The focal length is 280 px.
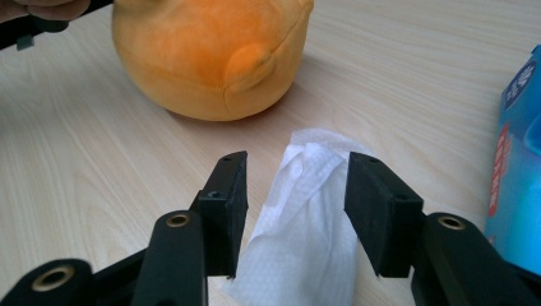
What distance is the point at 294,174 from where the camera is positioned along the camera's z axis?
172mm

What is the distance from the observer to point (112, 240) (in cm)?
17.5

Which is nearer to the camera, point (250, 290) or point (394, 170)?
point (250, 290)

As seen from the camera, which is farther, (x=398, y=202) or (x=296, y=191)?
(x=296, y=191)

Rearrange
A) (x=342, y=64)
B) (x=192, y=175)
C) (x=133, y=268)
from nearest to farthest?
1. (x=133, y=268)
2. (x=192, y=175)
3. (x=342, y=64)

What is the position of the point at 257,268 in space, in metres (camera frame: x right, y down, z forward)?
(-0.007, 0.060, 0.144)

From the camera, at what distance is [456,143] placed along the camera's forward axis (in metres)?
0.18

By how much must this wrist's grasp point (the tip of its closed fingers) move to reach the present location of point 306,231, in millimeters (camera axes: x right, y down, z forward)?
(11, 35, 34)

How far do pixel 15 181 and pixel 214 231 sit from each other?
0.25m

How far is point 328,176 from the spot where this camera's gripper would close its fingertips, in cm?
6.0

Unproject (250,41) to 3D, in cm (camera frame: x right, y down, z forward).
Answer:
(-1.2, -6.8, 16.8)

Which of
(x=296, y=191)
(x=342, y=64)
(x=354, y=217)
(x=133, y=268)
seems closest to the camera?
(x=133, y=268)

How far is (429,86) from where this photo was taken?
0.22 metres

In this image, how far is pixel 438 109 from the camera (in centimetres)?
20.2

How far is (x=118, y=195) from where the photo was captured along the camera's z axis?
0.20 meters

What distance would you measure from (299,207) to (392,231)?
87 mm

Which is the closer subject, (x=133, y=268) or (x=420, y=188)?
(x=133, y=268)

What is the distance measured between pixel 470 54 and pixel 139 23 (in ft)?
0.86

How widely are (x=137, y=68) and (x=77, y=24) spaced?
1.184ft

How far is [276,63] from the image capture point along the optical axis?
0.583 ft

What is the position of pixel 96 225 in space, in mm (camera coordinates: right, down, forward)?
(-117, 49, 185)

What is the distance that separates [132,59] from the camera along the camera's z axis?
19.0 cm

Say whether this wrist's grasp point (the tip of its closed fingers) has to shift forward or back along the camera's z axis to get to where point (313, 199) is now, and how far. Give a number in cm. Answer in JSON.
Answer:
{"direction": "forward", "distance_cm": 4.3}

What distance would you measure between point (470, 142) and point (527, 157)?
2.64 inches

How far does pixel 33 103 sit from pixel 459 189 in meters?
0.40

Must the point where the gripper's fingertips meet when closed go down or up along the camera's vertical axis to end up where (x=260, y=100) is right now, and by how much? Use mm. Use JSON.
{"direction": "up", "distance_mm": 43}

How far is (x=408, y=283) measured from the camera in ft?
0.44
